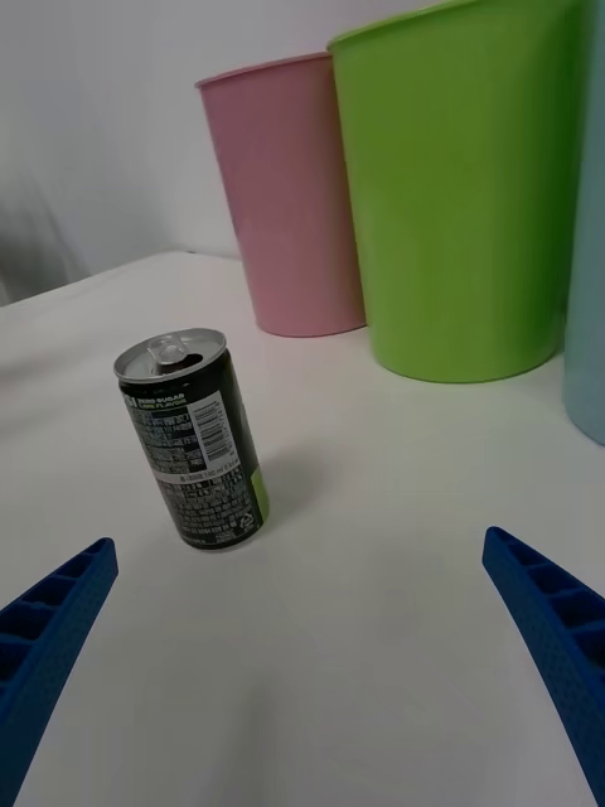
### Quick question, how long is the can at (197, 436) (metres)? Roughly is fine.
0.11 metres

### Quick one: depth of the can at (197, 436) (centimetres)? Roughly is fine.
22 centimetres

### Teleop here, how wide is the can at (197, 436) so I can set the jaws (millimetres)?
50 millimetres

